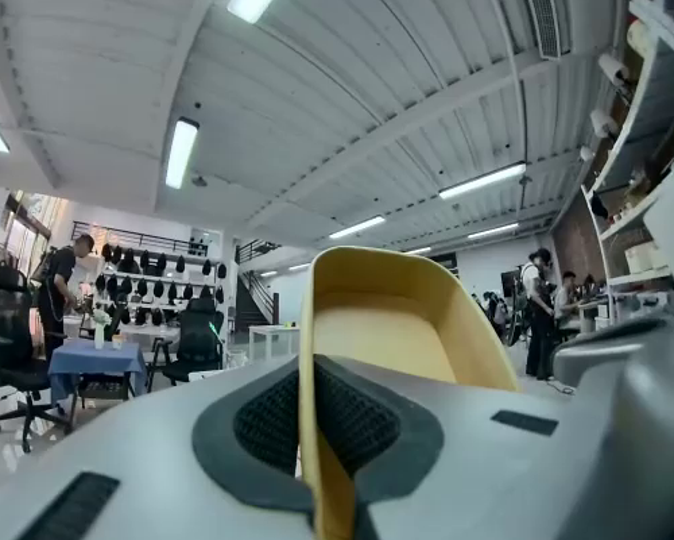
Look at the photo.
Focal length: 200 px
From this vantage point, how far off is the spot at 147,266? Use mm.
About 2369 millimeters.

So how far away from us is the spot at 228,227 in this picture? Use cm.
About 396.2 centimeters.

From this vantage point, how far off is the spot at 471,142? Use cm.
About 217.4 centimeters.

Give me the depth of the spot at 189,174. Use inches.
About 92.3 inches.

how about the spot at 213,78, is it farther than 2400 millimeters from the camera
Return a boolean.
False

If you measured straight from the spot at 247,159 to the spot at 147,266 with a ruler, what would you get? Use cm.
About 226.9 centimeters.

